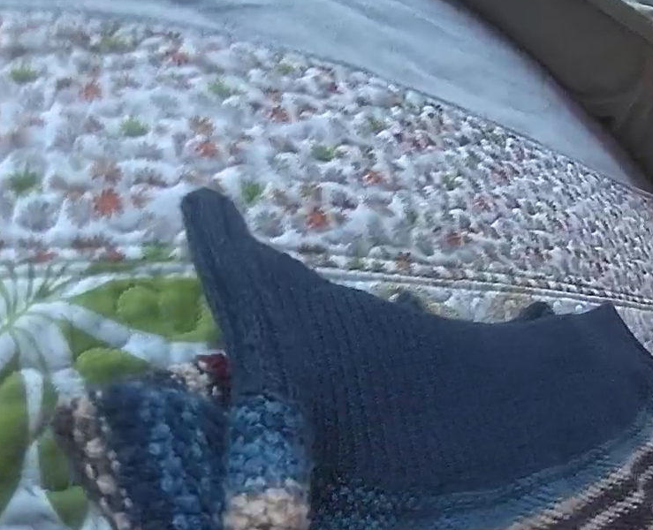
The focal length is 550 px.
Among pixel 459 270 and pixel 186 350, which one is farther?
pixel 459 270

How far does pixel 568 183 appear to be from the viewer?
47.3 centimetres

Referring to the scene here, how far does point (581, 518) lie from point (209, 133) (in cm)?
26.0

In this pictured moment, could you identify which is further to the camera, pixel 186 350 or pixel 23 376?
pixel 186 350

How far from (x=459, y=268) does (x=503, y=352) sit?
0.204 ft

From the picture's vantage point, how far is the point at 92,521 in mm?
138

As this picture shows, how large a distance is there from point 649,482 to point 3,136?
40.7cm

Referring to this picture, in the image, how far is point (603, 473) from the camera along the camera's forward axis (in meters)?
0.258

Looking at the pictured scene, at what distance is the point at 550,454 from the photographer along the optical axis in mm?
240

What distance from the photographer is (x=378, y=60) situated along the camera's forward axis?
0.387 meters

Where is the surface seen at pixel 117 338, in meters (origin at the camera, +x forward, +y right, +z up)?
(0.173, -0.071, -0.024)

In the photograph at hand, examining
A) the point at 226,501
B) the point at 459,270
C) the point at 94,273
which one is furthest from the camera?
the point at 459,270

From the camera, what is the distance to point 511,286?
33.9 centimetres

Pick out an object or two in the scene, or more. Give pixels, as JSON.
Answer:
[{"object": "striped knit", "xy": [489, 448]}]

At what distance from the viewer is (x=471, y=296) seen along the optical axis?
1.009 ft

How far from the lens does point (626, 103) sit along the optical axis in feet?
2.049

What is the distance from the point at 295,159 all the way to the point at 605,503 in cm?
24.4

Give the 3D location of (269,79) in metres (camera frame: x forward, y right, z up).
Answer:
(0.299, -0.029, 0.108)
